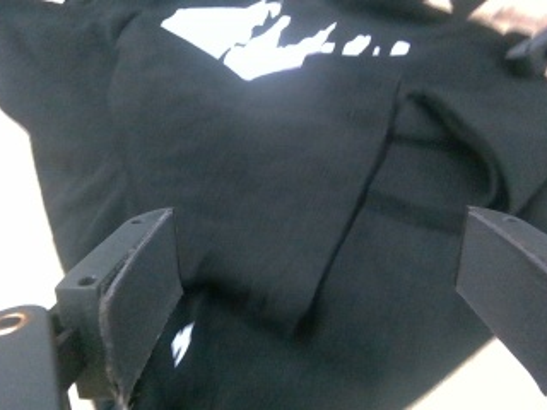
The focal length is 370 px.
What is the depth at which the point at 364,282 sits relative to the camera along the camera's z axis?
135 mm

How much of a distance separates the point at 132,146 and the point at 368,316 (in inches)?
4.59

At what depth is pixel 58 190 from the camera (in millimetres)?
156

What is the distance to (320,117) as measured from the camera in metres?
0.188

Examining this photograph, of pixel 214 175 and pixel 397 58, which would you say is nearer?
pixel 214 175

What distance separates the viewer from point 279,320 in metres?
0.114

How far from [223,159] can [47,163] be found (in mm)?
78

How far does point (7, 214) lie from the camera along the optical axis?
0.157 m

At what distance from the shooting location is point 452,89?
0.700ft

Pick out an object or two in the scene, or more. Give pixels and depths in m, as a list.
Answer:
- shirt (262,154): 0.166 m

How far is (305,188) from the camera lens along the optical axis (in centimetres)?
15.8

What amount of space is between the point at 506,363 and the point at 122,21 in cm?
25.6

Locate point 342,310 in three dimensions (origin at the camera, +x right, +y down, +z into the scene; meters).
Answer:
(0.023, 0.034, 0.120)

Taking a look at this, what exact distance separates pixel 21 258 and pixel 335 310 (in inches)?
4.76

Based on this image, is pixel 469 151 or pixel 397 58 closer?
pixel 469 151

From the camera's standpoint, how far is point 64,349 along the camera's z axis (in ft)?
0.206

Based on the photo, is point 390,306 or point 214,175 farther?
point 214,175

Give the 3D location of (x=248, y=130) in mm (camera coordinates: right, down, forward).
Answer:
(-11, -35, 174)
